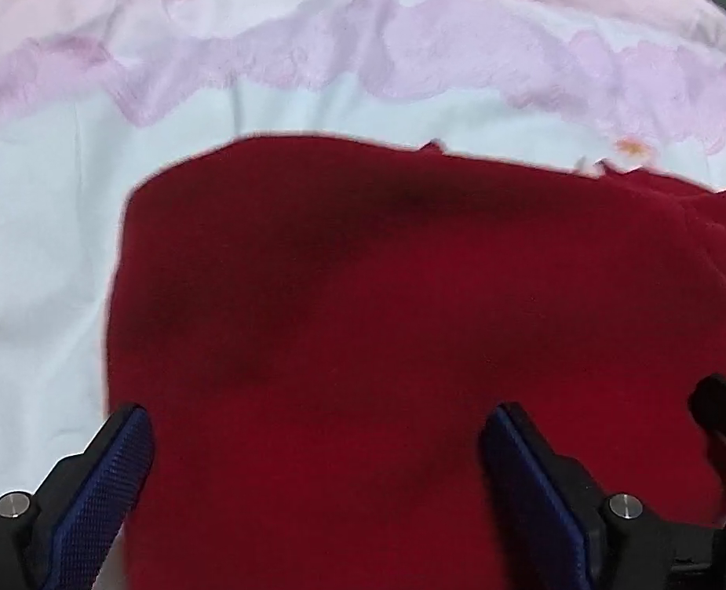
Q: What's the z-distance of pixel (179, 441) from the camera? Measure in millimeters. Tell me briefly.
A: 107 mm or so.
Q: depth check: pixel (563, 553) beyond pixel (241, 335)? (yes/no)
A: No
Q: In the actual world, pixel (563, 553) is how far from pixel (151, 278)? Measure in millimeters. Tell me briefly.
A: About 116 mm, straight-line.
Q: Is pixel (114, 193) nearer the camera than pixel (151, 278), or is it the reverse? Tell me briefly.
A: Going with pixel (151, 278).
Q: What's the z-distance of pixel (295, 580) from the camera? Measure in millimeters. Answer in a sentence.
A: Its depth is about 89 mm.
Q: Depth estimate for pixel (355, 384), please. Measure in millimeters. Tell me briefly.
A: Roughly 118 mm.
